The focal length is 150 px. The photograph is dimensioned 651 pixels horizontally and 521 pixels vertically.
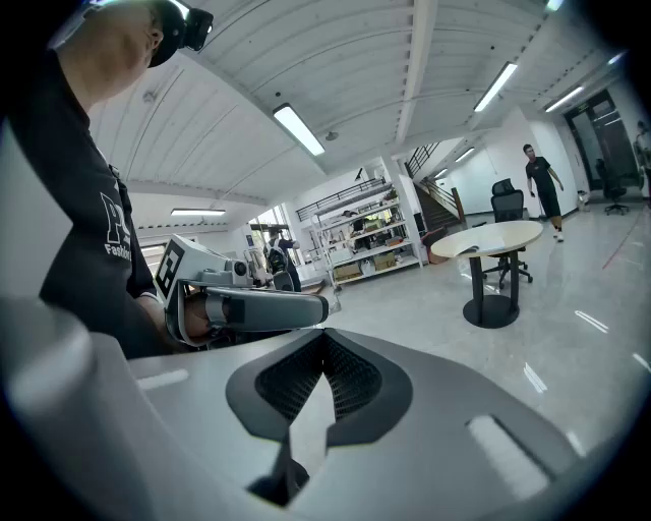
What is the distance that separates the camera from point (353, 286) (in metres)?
3.465

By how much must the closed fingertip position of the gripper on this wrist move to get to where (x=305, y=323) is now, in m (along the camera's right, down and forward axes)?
(-0.010, 0.006, 0.020)

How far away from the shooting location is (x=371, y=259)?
3325mm

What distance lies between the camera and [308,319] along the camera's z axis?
127 millimetres

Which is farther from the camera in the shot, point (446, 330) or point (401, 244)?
point (401, 244)

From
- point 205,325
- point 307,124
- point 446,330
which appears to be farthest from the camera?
point 307,124

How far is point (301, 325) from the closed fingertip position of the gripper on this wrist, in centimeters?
2.5

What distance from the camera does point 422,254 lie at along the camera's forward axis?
293.0 centimetres

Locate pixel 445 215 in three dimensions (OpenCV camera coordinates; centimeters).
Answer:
(477.3, -160.4, 513.6)

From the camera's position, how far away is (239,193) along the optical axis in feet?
10.775

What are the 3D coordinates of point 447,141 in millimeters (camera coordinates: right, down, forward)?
(3920, -3663, 3496)

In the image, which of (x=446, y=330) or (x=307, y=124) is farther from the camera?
(x=307, y=124)

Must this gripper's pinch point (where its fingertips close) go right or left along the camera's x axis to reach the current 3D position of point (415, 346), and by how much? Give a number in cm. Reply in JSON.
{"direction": "right", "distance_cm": 81.2}

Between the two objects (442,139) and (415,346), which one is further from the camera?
(442,139)

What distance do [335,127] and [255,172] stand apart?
1.719m

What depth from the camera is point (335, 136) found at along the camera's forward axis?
1918 millimetres

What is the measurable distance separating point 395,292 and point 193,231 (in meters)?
5.400

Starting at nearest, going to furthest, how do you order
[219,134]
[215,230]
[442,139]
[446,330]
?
[446,330] < [219,134] < [442,139] < [215,230]

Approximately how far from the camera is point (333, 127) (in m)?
2.154

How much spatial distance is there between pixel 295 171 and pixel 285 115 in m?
2.054

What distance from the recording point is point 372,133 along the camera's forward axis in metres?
2.576

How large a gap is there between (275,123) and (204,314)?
7.455 feet

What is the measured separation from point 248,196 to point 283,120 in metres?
2.719

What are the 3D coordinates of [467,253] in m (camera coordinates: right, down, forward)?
(0.922, -0.009, 0.790)

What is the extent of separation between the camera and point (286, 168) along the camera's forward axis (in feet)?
9.868

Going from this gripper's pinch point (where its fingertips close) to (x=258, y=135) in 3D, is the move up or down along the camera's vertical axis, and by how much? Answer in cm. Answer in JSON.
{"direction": "up", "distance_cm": 179.9}

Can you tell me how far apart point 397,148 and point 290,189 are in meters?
2.939
